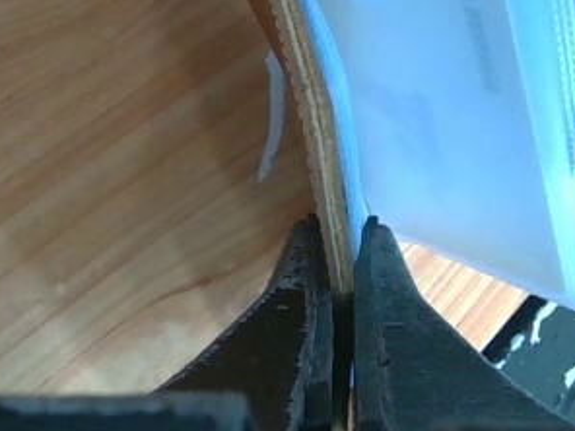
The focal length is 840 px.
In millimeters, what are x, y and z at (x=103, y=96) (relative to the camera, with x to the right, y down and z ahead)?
(-34, -23, 159)

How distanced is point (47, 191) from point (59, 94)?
0.018 m

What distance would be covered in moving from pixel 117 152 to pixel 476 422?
10.9 centimetres

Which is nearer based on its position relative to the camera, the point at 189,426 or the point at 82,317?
the point at 189,426

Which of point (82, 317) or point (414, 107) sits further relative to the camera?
point (82, 317)

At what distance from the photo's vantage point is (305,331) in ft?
0.317

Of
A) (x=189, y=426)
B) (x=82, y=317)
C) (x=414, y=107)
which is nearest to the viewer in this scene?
(x=189, y=426)

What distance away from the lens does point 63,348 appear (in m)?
0.167

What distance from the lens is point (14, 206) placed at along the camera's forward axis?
0.154 m

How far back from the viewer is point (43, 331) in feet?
0.536

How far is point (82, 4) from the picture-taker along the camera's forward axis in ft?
0.501

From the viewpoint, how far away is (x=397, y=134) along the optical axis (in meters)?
0.150

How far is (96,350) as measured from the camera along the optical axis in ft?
0.563

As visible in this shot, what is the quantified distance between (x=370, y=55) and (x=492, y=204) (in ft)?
0.116

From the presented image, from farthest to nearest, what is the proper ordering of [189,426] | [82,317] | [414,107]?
[82,317] → [414,107] → [189,426]

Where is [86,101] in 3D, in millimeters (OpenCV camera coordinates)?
(-37, -21, 158)

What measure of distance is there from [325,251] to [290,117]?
0.074 meters

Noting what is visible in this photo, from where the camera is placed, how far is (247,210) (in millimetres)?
187

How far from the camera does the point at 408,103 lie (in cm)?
14.4

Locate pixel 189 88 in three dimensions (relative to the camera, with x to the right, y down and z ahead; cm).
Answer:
(-2.0, -2.6, 17.1)

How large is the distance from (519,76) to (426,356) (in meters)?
0.059
